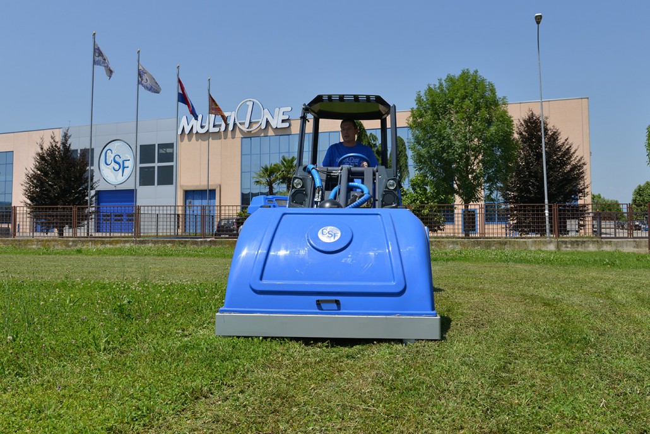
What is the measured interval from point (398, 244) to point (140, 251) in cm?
1444

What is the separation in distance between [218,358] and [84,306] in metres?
2.38

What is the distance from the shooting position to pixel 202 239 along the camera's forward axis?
2014 cm

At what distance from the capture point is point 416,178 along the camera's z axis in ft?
109

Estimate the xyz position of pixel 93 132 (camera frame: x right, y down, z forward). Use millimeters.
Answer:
(-24866, -9101, 54594)

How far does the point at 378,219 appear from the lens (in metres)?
4.05

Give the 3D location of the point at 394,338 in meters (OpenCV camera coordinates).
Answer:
(0.48, 0.84, 3.54)

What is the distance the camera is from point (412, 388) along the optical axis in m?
2.77

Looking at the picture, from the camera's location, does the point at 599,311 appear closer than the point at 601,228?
Yes

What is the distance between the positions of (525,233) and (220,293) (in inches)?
602

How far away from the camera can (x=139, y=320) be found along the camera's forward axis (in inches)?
173

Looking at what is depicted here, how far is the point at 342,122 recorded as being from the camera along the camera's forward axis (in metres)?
6.12

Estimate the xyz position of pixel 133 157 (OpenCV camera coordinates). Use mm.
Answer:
(-19525, -6079, 51906)

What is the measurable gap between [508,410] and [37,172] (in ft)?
124

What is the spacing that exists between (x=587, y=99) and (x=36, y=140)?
53.1 m

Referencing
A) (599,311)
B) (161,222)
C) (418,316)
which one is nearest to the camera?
(418,316)

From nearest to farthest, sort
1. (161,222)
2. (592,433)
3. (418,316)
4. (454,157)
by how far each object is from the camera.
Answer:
(592,433)
(418,316)
(161,222)
(454,157)

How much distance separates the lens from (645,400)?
260cm

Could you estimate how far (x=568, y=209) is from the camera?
18.7m

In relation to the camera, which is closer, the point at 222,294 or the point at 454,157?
the point at 222,294

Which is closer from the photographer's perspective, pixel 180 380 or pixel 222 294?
pixel 180 380

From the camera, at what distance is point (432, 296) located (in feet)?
12.1

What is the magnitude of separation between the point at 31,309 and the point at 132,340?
5.27 ft
